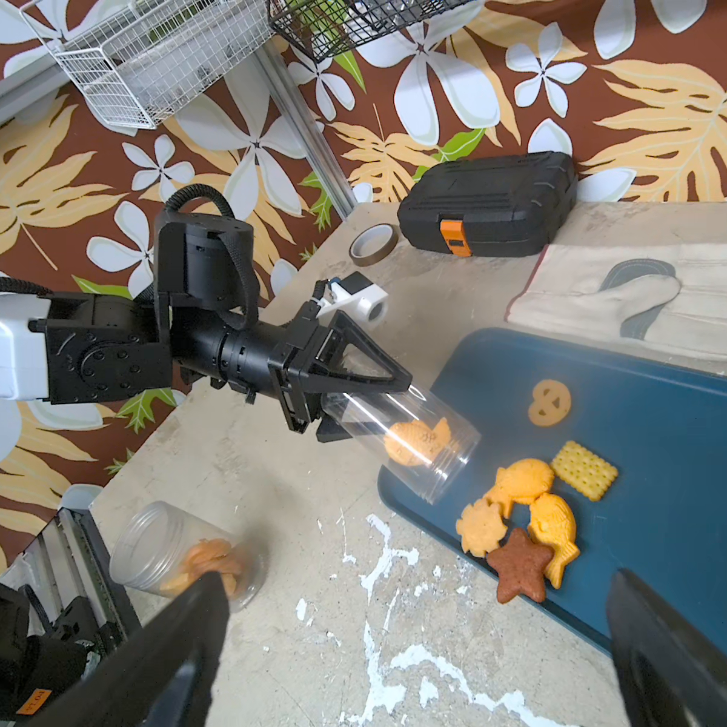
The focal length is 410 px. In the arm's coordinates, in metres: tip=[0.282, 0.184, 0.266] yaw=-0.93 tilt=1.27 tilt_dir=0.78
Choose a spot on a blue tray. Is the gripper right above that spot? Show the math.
Blue tray: at (684, 471)
Where the gripper would land: (572, 723)
Gap right in the picture: about 0.120 m
Gap up in the picture: about 0.136 m
Picture right, in the arm's axes = (cos(yaw), sin(yaw)) = (cos(-0.93), sin(-0.93)) = (0.598, -0.802)
Picture up, in the arm's axes = (-sin(yaw), cos(yaw)) = (0.802, 0.598)
Move = gap right * picture right + gap up * picture up = 0.120 * (0.598, -0.802) + 0.136 * (0.802, 0.598) = (0.181, -0.015) m
Target = tip + move = (0.282, 0.184) + (0.181, -0.015) = (0.463, 0.169) m
Distance to move = sqrt(0.181^2 + (-0.015)^2) = 0.182 m
Lined up (within 0.02 m)? 0.182 >= 0.02, so no
